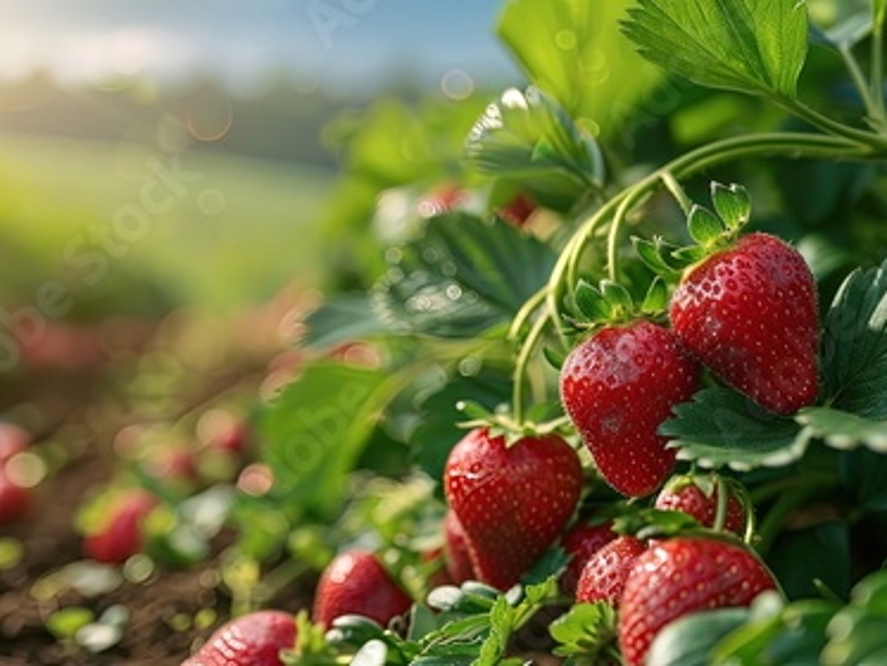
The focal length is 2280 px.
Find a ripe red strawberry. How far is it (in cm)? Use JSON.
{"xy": [752, 319], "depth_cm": 51.2}
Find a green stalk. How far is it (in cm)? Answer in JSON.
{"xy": [640, 191], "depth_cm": 55.4}
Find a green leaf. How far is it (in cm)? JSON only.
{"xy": [460, 279], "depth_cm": 61.8}
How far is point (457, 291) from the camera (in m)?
0.64
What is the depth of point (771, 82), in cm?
55.3
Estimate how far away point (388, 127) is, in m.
0.91
